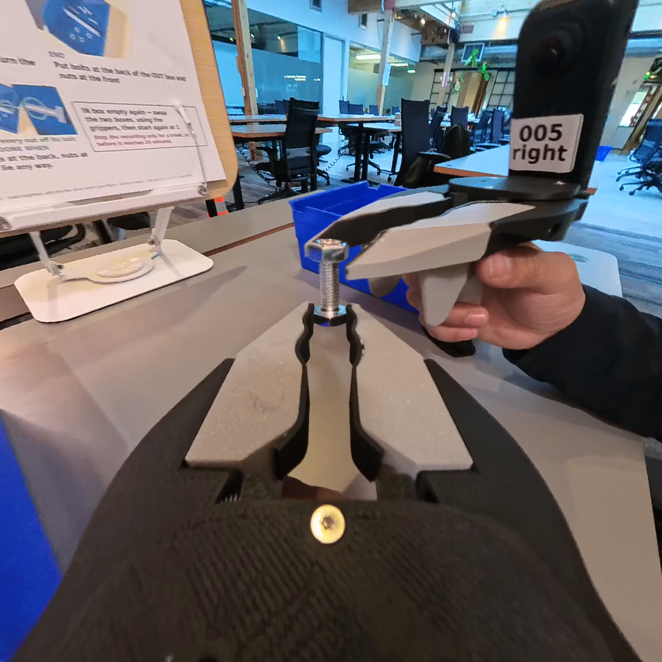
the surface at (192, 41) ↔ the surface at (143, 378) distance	38.1 centimeters
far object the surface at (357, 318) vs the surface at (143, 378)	the surface at (143, 378)
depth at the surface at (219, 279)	42.0 centimeters
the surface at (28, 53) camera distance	23.4 centimeters
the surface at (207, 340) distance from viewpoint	31.4 centimeters
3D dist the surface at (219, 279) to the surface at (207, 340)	14.1 centimeters
